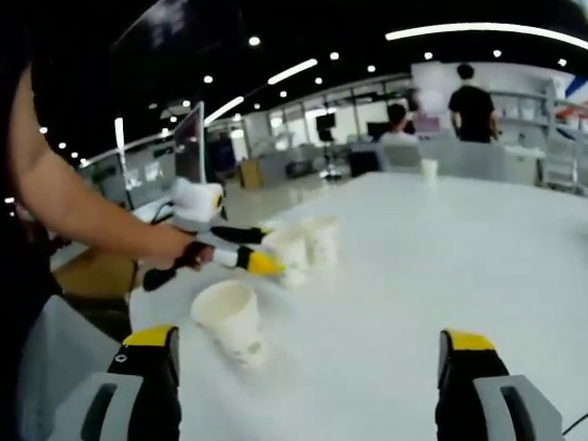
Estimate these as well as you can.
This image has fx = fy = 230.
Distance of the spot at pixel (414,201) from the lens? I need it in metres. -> Around 0.65 m.
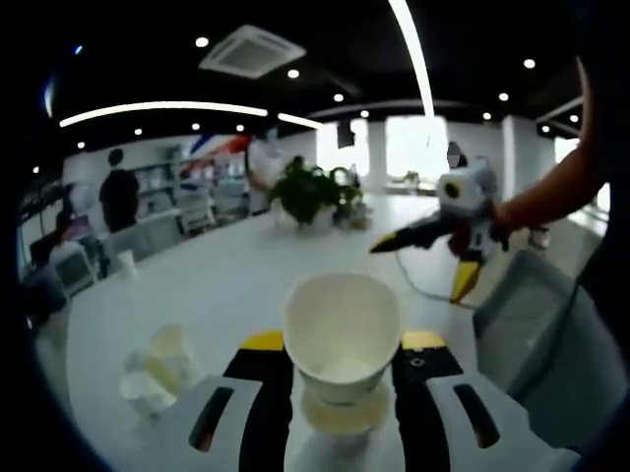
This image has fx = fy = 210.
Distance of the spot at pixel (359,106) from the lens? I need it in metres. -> Around 4.06 m.
